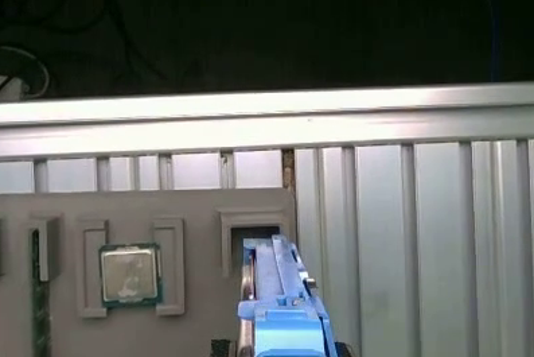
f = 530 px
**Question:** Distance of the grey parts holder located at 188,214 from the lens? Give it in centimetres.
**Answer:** About 33.3 centimetres.

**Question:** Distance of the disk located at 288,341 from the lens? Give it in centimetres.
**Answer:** About 12.8 centimetres.

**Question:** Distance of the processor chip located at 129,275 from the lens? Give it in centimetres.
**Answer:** About 32.2 centimetres.

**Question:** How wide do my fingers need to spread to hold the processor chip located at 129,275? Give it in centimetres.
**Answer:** Around 3.7 centimetres, I'd say.

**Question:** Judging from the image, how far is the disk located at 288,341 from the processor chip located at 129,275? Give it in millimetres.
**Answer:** Just about 213 millimetres.

